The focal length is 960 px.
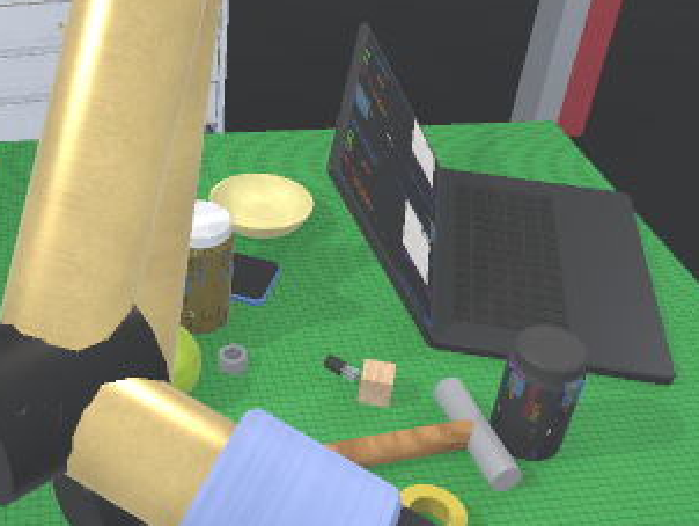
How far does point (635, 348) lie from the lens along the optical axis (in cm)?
95.4

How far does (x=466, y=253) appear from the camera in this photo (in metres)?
1.05

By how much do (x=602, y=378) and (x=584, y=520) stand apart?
181 millimetres

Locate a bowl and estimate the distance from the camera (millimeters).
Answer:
[262,205], 1102 millimeters

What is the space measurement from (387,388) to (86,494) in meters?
0.34

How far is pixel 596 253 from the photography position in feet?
3.55

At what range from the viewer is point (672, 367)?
3.077 feet

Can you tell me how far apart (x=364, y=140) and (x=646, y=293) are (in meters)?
0.34

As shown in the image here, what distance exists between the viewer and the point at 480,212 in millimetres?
1125

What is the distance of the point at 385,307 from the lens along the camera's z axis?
98.1 cm

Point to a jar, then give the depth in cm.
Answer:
(538, 392), 78.1 cm

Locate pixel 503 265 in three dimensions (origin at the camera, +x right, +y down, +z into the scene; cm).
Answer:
(16.1, 0.3, 104.2)

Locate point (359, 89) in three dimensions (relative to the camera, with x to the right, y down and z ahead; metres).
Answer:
(0.009, -0.176, 0.985)

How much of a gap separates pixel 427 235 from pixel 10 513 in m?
0.52

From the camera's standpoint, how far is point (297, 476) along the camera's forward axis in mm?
330

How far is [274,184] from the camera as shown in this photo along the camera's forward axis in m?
1.11

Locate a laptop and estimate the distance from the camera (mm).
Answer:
(491, 239), 1081 mm
